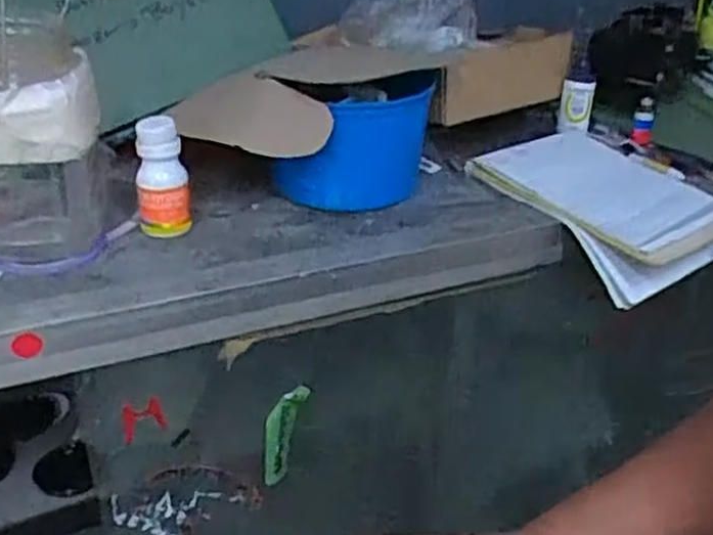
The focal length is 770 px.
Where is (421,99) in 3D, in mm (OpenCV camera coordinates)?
(56, -144, 656)

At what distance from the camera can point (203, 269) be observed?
23.71 inches

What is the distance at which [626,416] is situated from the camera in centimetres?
92.9

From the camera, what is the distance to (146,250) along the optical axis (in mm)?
628

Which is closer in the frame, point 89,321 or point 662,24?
point 89,321

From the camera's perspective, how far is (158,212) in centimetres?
62.9

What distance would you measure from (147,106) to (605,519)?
66.5cm

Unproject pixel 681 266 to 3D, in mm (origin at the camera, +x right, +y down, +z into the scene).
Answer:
(290, -1, 677)

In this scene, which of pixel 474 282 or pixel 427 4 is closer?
pixel 474 282

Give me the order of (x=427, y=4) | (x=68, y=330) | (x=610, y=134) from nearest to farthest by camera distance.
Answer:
(x=68, y=330) < (x=427, y=4) < (x=610, y=134)

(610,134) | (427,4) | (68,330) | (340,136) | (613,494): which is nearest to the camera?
(613,494)

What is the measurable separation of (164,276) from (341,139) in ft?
0.605

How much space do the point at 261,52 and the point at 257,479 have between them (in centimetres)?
44.9

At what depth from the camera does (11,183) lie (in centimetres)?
62.2

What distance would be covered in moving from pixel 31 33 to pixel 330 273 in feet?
0.944

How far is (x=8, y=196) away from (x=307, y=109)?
247 mm

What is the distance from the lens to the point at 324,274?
610 mm

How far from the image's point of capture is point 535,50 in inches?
33.32

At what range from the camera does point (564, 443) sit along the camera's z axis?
912 millimetres

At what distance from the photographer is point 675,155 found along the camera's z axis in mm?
829

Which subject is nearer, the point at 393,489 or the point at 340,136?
the point at 340,136

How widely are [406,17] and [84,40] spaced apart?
0.321 metres

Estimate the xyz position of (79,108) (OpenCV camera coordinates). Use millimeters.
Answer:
(-195, -111, 546)
